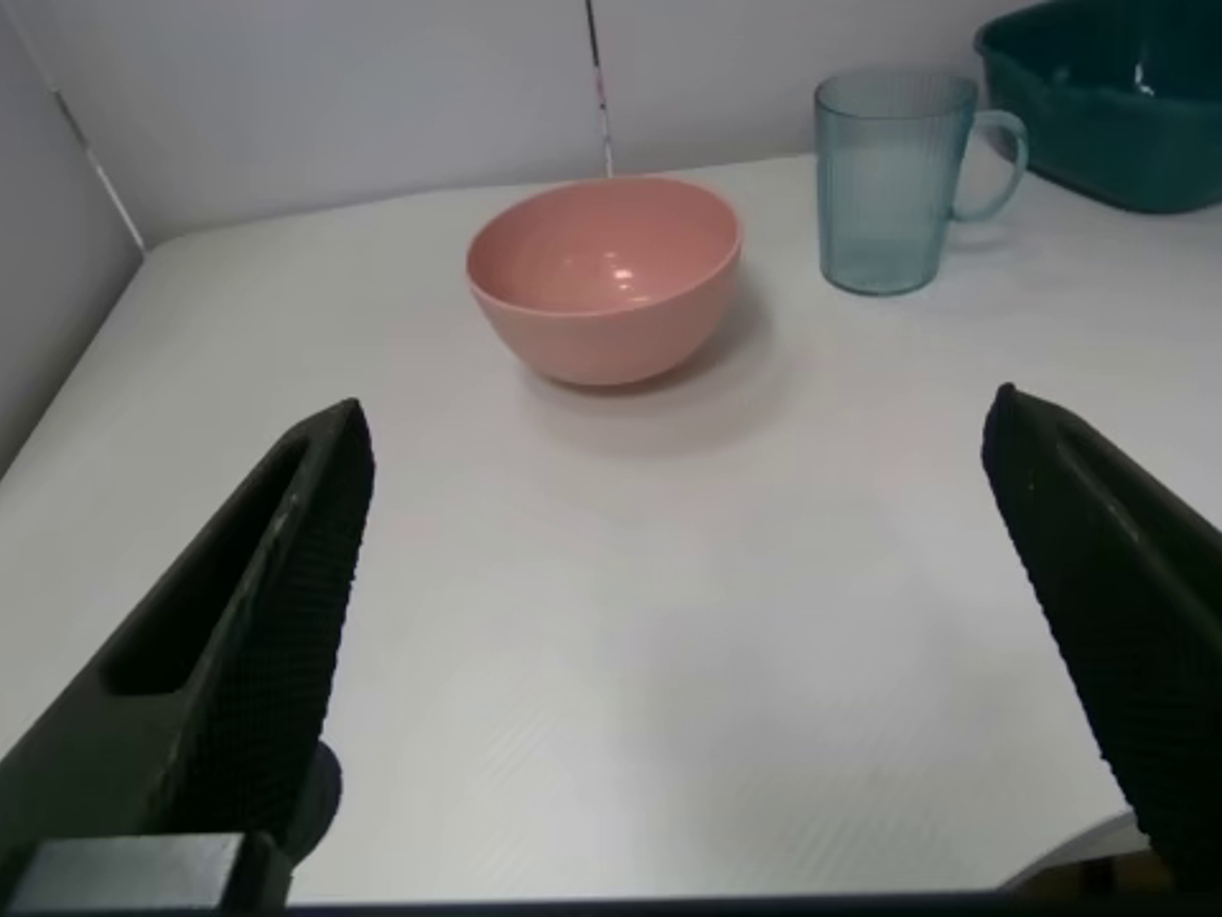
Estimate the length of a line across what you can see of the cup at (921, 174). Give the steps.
Real size ≈ 12.1 cm
Edge pixels: (921, 72), (921, 286)
Size in pixels = 286 − 72 = 214 px
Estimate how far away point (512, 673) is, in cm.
32.7
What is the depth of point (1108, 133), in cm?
48.9
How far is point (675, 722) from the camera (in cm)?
30.3
